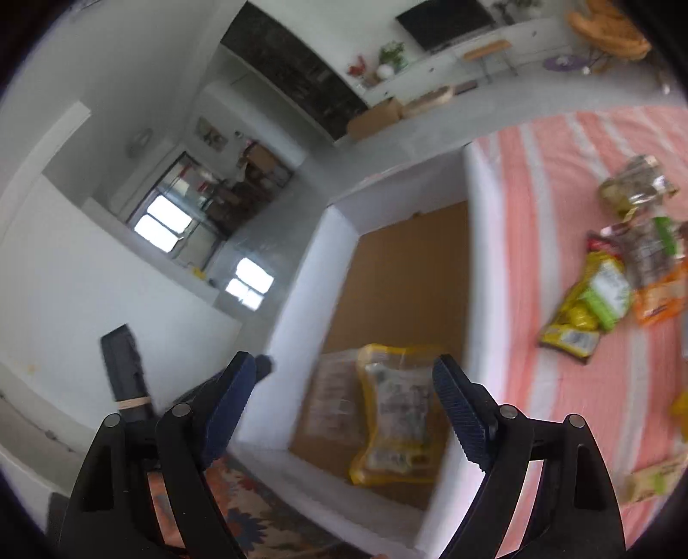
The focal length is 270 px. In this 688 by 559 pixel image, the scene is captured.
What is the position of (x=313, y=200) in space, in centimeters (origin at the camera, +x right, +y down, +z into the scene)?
(-27.7, -88.0, 266.3)

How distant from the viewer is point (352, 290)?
450 millimetres

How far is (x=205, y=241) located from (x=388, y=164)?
4.014m

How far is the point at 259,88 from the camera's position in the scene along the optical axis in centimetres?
355.0

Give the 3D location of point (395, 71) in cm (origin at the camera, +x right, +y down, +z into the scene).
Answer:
(58.9, -228.2, 211.4)

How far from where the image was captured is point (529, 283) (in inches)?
9.66

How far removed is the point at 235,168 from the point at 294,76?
8.293 feet

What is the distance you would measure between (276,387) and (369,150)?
252.2 centimetres

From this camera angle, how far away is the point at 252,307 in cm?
227.0

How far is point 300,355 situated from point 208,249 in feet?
16.210

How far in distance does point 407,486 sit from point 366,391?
0.395ft

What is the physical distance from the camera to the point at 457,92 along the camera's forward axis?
1.834 m

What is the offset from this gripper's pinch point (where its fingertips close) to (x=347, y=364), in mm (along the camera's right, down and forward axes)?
(8, 69, 213)

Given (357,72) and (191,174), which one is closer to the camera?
(357,72)

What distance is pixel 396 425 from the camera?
0.798ft

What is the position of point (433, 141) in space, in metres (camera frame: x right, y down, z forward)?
(0.685, -1.059, 1.665)

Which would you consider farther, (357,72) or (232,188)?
(232,188)

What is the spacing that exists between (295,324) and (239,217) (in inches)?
185.14

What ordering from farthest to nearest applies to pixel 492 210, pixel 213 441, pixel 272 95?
pixel 272 95 > pixel 492 210 > pixel 213 441

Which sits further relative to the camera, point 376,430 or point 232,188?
point 232,188

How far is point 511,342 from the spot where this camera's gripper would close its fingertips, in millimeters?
204

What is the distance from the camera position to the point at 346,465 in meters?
0.267

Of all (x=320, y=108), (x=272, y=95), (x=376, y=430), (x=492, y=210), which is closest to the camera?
(x=376, y=430)

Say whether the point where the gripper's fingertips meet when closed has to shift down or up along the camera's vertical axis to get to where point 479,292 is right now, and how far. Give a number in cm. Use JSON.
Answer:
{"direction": "up", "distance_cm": 3.1}

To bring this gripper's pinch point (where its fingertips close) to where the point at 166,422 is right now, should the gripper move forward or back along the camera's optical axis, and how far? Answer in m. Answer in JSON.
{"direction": "back", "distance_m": 0.067}

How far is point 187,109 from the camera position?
3.187 m

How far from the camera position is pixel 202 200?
15.196 feet
